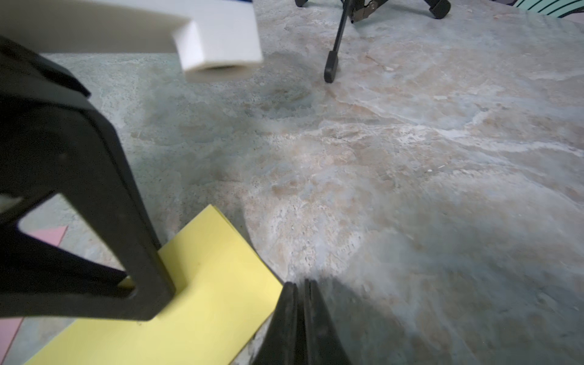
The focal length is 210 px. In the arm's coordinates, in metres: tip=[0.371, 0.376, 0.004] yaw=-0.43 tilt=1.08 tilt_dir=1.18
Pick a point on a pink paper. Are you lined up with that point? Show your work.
Pink paper: pixel (55, 236)
Spot straight below the gripper: (298, 297)
Gap right in the image ≈ -0.149 m
Gap up in the image ≈ 0.031 m
Image right, in the arm's axes = (cos(yaw), sin(yaw)) = (cos(-0.43), sin(-0.43)) = (0.909, -0.417)
Image up, in the arm's axes = (-sin(yaw), cos(yaw)) = (0.417, 0.909)
Move = gap right × image right + gap up × image up = -0.149 × (0.909, -0.417) + 0.031 × (0.417, 0.909) = (-0.123, 0.090) m
New position = tip + move = (0.371, 0.376) + (-0.123, 0.090) = (0.248, 0.466) m
Length of the move = √((-0.123)² + 0.090²) = 0.152 m
Lined up (within 0.02 m)? 0.152 ≥ 0.02, so no
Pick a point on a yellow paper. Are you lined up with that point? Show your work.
Yellow paper: pixel (228, 288)
Spot straight below the gripper: (298, 297)
Gap right in the image ≈ -0.033 m
Gap up in the image ≈ 0.003 m
Image right, in the arm's axes = (cos(yaw), sin(yaw)) = (cos(-0.43), sin(-0.43)) = (0.909, -0.417)
Image up, in the arm's axes = (-sin(yaw), cos(yaw)) = (0.417, 0.909)
Move = gap right × image right + gap up × image up = -0.033 × (0.909, -0.417) + 0.003 × (0.417, 0.909) = (-0.029, 0.016) m
New position = tip + move = (0.371, 0.376) + (-0.029, 0.016) = (0.342, 0.392) m
Length of the move = √((-0.029)² + 0.016²) = 0.033 m
Lined up (within 0.02 m)? 0.033 ≥ 0.02, so no
